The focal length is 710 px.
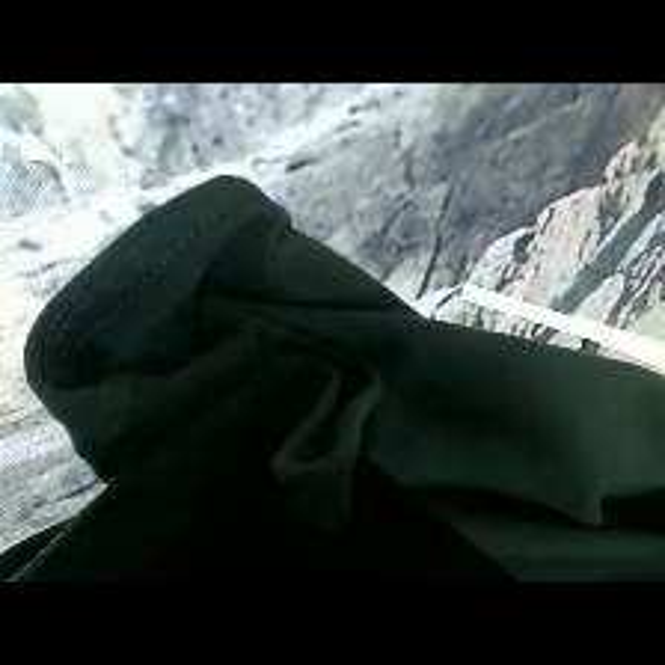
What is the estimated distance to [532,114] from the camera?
18.9 centimetres

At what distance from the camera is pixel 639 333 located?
237 millimetres

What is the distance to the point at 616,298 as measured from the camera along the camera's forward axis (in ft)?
0.741

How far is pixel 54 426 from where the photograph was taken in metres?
0.179

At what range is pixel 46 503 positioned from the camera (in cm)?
18.8

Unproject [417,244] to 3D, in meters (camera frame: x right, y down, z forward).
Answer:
(0.029, -0.028, 0.194)

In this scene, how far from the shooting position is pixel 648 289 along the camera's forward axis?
229 millimetres

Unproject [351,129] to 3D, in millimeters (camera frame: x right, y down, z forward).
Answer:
(10, -53, 173)

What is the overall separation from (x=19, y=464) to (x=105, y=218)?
6.8 centimetres

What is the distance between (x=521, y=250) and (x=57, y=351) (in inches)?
5.10

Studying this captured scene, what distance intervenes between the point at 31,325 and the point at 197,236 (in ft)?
0.145

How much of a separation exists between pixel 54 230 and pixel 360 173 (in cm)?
7.4

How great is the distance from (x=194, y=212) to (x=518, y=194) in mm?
91

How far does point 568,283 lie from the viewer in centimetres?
21.7

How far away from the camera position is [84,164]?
156mm

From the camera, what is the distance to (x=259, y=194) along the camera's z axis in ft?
0.557

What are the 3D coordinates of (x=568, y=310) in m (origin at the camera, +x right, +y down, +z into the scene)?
(0.080, -0.011, 0.222)

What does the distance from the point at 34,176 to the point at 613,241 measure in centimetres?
16.4
